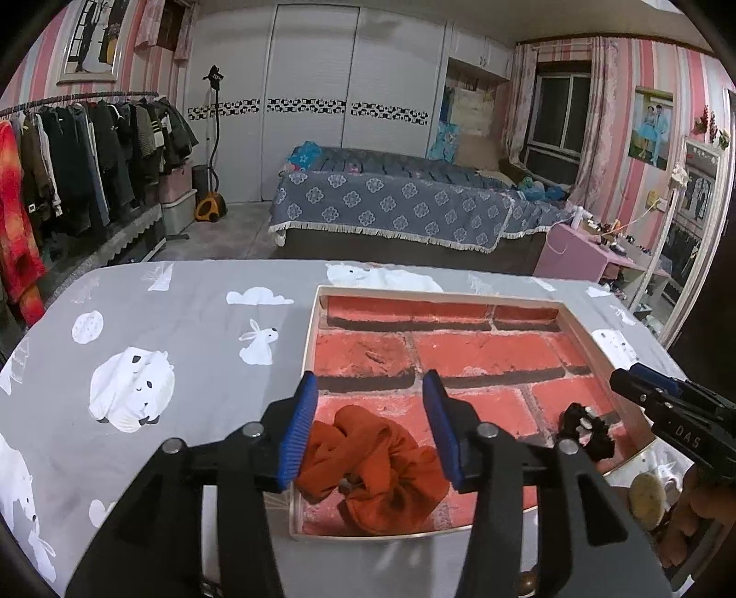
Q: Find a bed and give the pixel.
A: (391,207)
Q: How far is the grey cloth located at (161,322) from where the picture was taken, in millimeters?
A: About 259 mm from the camera.
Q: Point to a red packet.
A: I don't see any red packet in this image.
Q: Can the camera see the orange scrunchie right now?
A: yes
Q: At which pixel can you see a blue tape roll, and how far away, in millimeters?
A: I can't find the blue tape roll in this picture.
